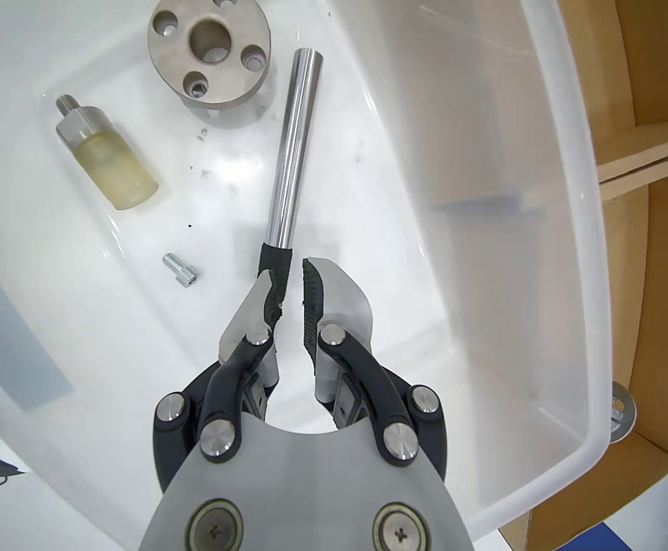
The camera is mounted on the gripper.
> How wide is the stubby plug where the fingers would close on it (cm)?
Approximately 2.5cm.
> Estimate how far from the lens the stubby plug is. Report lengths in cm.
About 12.3cm from the camera.
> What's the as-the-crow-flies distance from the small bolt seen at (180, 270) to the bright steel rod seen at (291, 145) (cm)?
The distance is about 9.9cm.
